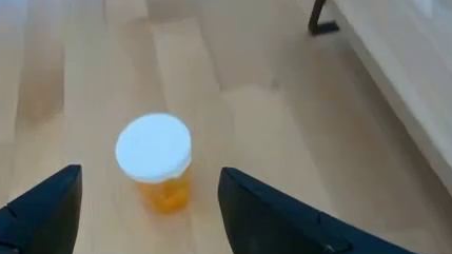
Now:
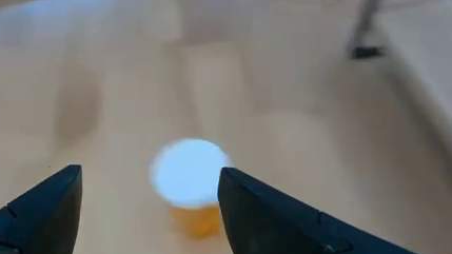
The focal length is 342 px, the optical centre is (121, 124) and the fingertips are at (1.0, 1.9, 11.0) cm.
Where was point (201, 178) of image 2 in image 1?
[165, 153]
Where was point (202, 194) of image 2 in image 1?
[165, 167]
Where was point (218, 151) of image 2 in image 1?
[182, 125]
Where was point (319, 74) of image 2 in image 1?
[280, 50]
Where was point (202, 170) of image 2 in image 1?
[166, 145]
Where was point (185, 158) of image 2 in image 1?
[149, 134]
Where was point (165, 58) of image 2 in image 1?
[129, 37]
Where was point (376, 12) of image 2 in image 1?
out of view
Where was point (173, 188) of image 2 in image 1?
[136, 163]
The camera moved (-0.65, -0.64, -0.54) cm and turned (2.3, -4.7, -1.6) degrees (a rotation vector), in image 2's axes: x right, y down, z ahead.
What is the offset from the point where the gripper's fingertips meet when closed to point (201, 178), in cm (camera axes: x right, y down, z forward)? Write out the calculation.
In image 1: (165, 153)
Lens distortion: small
Without the rotation = (165, 153) rotated by (-2.3, 4.7, 1.6) degrees = (193, 169)
Disparity in y = 169 − 178 = -9 px, too small to triangulate
Depth ≈ 19.4 cm
Right of the camera = (x − centre x) × depth ÷ focal length = (201 − 121) × 19.4 ÷ 342 = 4.5 cm
Down from the camera = (y − centre y) × depth ÷ focal length = (178 − 124) × 19.4 ÷ 342 = 3.1 cm
From the fingertips = (right, down, depth) − fingertips = (4.5, 3.1, 19.4) − (1.0, 1.9, 11.0) = (3.5, 1.2, 8.4) cm
Is that point where the fingertips would close? no
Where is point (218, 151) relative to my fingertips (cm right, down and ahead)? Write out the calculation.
In image 1: (182, 125)
Lens distortion: small
Without the rotation = (182, 125) rotated by (-2.3, 4.7, 1.6) degrees = (211, 141)
Disparity in y = 141 − 151 = -10 px
Pixels from centre = 141 − 124 = 17 px
Depth = (focal length × move down − pixels from centre × move ahead) ÷ disparity = (342 × (-0.64) − 17 × (-0.54)) ÷ (-10) = (-218.88 − (-9.18)) ÷ (-10) = -209.7 ÷ (-10) = 21.0 cm
Right of the camera = (x − centre x) × depth ÷ focal length = (218 − 121) × 21.0 ÷ 342 = 6.0 cm
Down from the camera = (y − centre y) × depth ÷ focal length = (151 − 124) × 21.0 ÷ 342 = 1.7 cm
From the fingertips = (right, down, depth) − fingertips = (6.0, 1.7, 21.0) − (1.0, 1.9, 11.0) = (5.0, -0.2, 10.0) cm
Is that point where the fingertips would close? no
